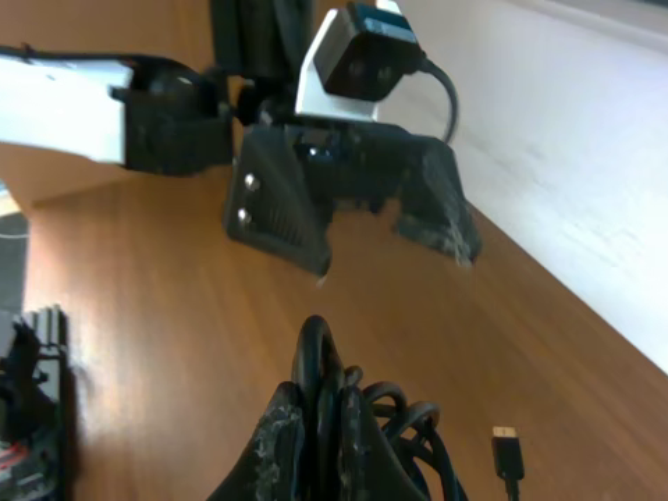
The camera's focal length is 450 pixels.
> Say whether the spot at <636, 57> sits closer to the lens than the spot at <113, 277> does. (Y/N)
Y
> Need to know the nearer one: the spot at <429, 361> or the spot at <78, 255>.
the spot at <429, 361>
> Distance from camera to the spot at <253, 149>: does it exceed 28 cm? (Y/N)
N
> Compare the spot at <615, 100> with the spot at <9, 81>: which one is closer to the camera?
the spot at <9, 81>
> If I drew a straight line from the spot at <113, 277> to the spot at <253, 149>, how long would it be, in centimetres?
approx. 64.1 cm
